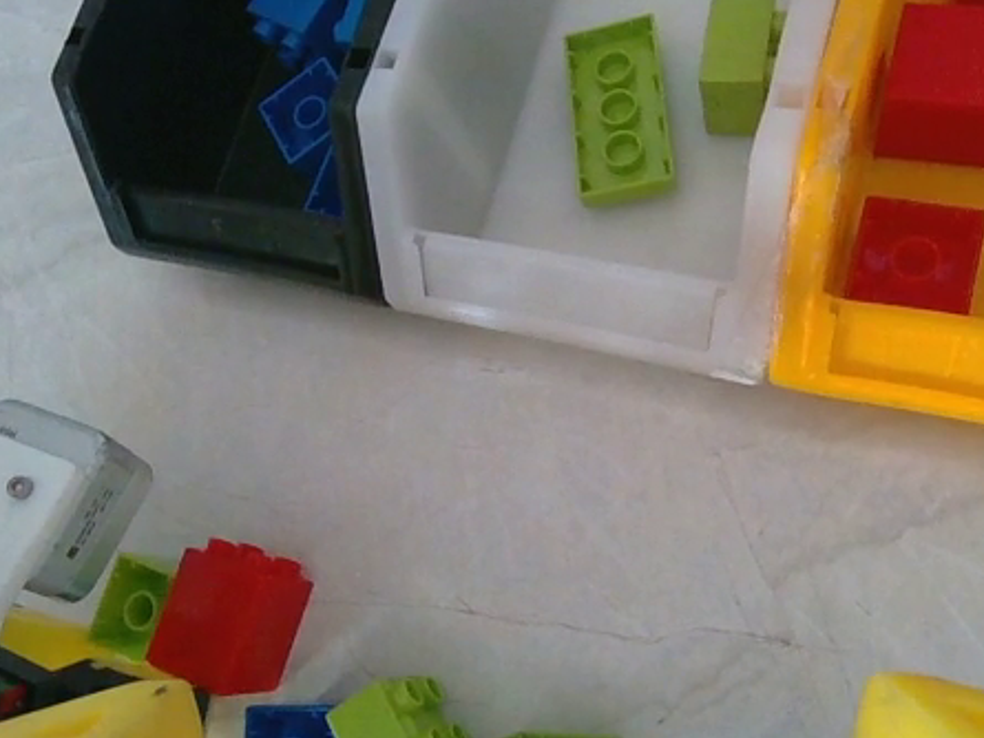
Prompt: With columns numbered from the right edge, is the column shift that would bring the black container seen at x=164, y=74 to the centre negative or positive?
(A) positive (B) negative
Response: (B)

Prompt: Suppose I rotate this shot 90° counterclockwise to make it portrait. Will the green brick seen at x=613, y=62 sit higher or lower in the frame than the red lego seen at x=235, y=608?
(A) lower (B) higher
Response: (B)

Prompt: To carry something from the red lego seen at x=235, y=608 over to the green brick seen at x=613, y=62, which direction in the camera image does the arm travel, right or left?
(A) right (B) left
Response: (A)

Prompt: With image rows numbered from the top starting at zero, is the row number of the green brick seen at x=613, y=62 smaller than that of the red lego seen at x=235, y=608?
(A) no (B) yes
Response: (B)

